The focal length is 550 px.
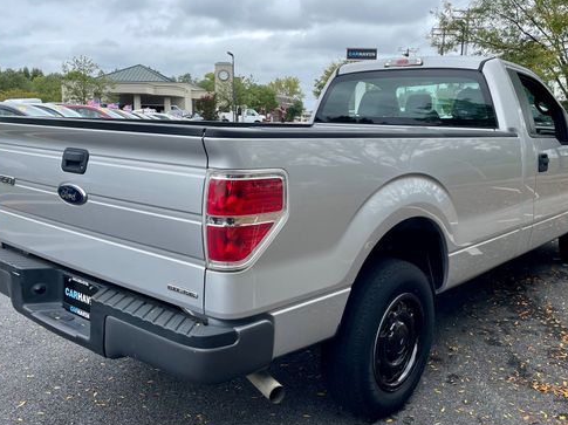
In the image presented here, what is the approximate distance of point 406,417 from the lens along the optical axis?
2.84 meters

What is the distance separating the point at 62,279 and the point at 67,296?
90mm

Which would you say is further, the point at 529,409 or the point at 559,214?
the point at 559,214

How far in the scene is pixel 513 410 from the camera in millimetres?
2880

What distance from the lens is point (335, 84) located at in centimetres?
472

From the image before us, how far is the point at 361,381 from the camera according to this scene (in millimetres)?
2573

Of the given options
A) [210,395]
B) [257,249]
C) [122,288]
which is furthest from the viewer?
[210,395]

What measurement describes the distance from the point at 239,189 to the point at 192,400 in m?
1.56

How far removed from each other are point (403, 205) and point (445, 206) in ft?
1.57

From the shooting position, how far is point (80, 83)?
45.9 m

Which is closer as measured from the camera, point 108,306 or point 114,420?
point 108,306

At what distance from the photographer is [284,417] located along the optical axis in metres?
2.85

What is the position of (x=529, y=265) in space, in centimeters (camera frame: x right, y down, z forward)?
(257, 55, 563)

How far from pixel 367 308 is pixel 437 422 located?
2.56ft

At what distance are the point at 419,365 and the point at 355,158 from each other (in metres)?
1.29

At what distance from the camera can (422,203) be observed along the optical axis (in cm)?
279

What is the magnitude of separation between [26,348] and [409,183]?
8.79 ft

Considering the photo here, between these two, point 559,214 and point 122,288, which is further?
point 559,214

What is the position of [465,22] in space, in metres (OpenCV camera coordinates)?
(8.45, -8.83, 24.81)

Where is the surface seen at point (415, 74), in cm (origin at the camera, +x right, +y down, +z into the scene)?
(103, -108, 421)

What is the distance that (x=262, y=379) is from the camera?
7.54 ft

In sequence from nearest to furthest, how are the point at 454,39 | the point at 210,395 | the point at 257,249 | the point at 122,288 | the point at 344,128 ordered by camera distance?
the point at 257,249
the point at 122,288
the point at 210,395
the point at 344,128
the point at 454,39

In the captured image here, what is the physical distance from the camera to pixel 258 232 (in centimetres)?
203
